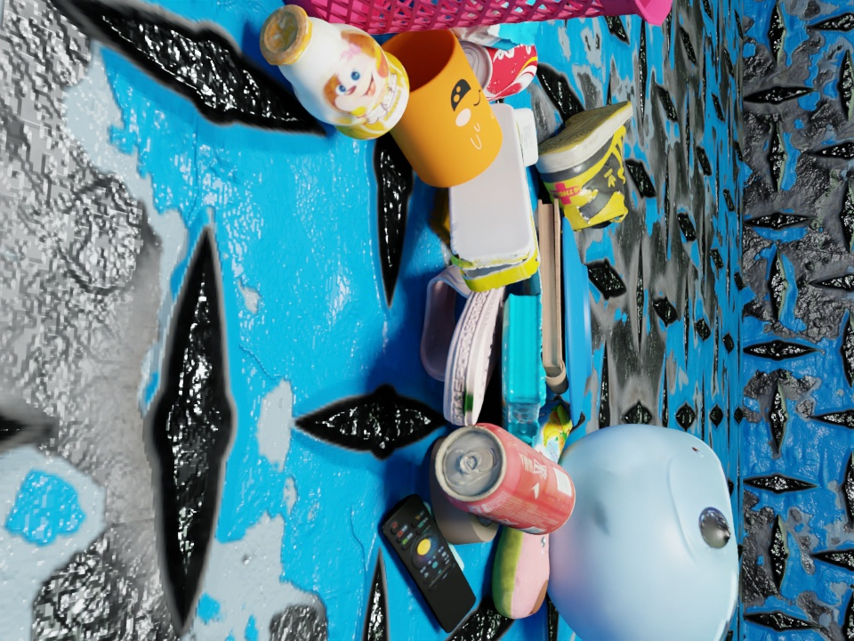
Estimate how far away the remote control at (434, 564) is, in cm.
66.8
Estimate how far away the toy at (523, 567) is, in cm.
80.9
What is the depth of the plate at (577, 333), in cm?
87.9
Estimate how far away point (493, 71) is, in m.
0.701
